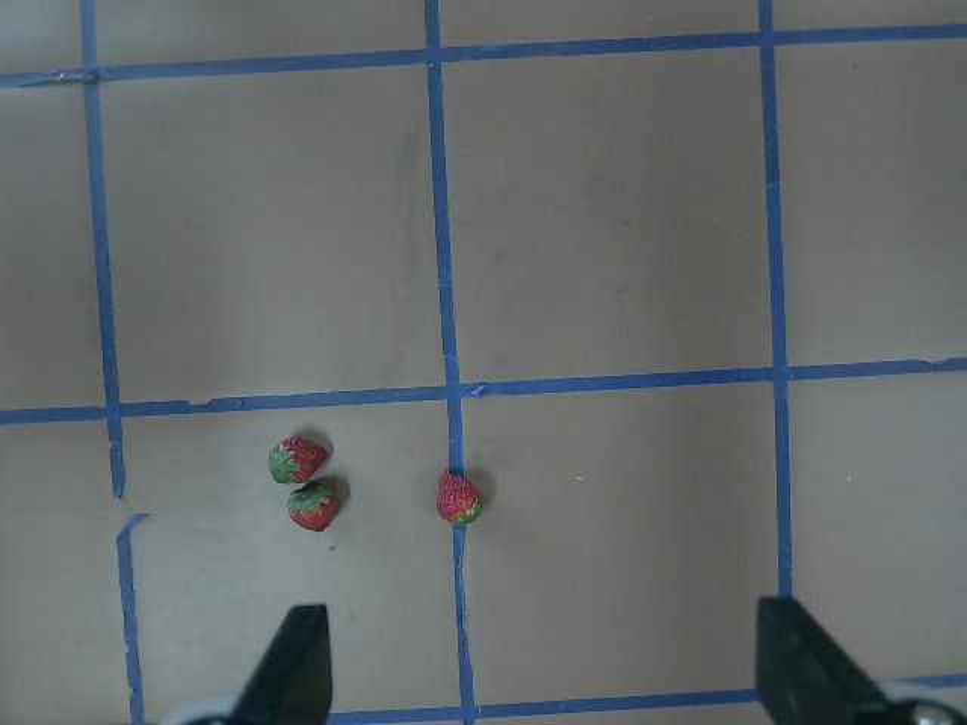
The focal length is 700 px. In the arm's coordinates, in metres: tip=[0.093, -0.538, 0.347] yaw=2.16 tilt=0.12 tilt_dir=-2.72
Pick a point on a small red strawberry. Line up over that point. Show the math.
Small red strawberry: at (296, 459)
Where the gripper would land: (499, 450)
Gap right in the picture ~ -0.139 m
Gap up in the picture ~ 0.000 m
Picture right, in the arm's axes = (cos(yaw), sin(yaw)) = (cos(2.16), sin(2.16)) = (-0.556, 0.831)
Picture up, in the arm's axes = (-sin(yaw), cos(yaw)) = (-0.831, -0.556)
Move = gap right * picture right + gap up * picture up = -0.139 * (-0.556, 0.831) + 0.000 * (-0.831, -0.556) = (0.077, -0.116) m
New position = tip + move = (0.093, -0.538) + (0.077, -0.116) = (0.170, -0.654) m
Length of the move = sqrt(0.077**2 + (-0.116)**2) = 0.139 m
Lined up before moving (within 0.02 m)? 0.139 >= 0.02, so no
